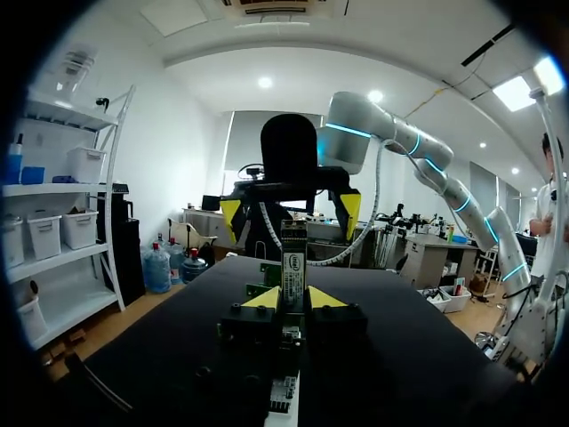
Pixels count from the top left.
From the viewpoint of this photo, the silver optical module at 293,260 is 0.11 m away.
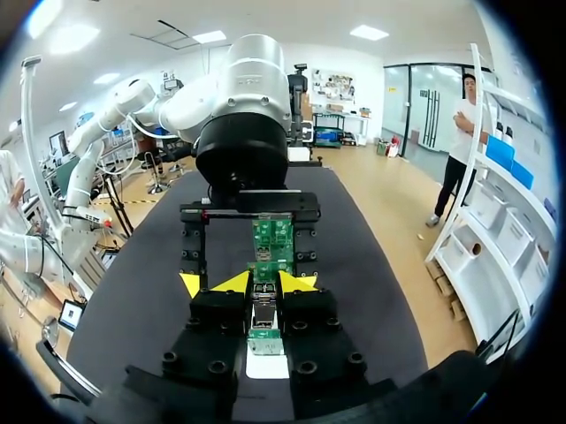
From the viewpoint of this photo, the module at 263,326 is 0.13 m away.
